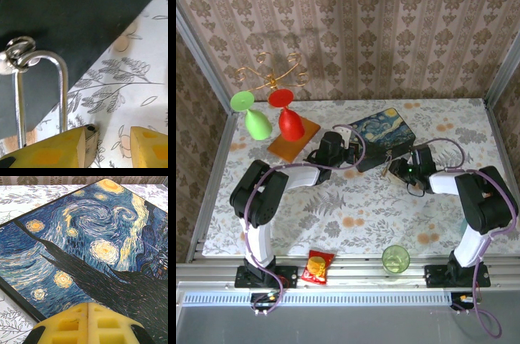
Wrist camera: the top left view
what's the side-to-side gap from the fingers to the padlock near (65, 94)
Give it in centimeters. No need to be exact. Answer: Roughly 2 centimeters to the left.
